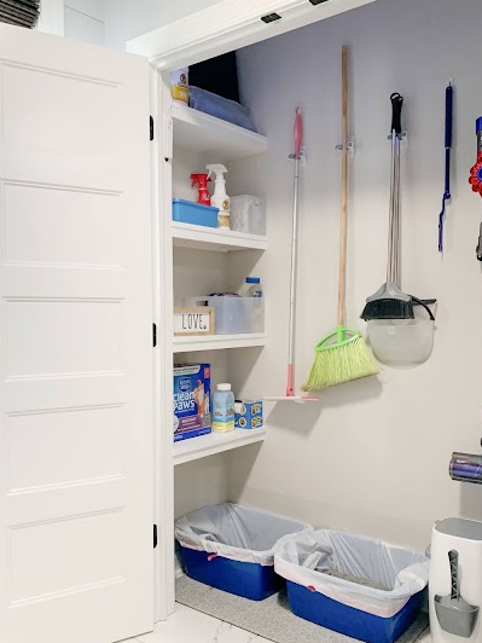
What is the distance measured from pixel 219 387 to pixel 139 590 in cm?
88

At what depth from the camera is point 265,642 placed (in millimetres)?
2001

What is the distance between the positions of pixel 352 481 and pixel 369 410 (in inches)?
12.4

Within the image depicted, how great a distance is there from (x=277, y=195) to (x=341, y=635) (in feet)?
5.80

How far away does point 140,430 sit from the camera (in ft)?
6.74

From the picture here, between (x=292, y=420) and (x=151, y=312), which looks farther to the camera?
(x=292, y=420)

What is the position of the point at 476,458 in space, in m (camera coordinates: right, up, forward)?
(0.79, -0.46, 2.00)

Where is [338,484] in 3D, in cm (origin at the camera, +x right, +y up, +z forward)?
(41, -68, 250)

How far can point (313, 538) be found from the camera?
2402mm

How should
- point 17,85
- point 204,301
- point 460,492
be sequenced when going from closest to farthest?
point 17,85 < point 460,492 < point 204,301

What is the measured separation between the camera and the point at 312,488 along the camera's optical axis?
258 centimetres

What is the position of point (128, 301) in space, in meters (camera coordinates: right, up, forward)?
(-0.38, 0.07, 2.02)

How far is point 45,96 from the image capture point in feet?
6.13

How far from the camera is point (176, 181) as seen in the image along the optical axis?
2595mm

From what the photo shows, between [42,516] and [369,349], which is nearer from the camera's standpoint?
[42,516]

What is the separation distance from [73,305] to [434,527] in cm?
142

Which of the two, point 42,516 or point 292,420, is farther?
point 292,420

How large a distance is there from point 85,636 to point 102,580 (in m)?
0.18

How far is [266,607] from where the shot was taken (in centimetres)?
223

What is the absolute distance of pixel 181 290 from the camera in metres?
2.62

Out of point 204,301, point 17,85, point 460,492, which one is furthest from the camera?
point 204,301

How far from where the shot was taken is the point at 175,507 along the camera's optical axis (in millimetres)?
2606

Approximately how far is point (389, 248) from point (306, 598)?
1325 millimetres
